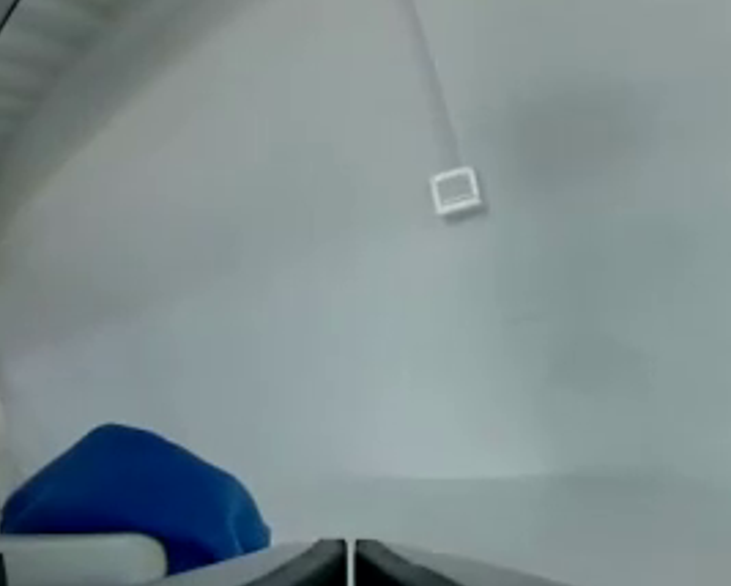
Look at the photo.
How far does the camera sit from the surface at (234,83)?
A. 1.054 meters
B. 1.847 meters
A
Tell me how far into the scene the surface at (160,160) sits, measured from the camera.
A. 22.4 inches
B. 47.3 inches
B
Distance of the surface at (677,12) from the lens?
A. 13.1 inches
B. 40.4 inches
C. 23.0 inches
C
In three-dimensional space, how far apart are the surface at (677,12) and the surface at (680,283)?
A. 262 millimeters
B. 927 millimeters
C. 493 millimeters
C
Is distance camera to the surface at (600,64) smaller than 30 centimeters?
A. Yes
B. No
B
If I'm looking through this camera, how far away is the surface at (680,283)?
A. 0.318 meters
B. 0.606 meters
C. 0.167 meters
B
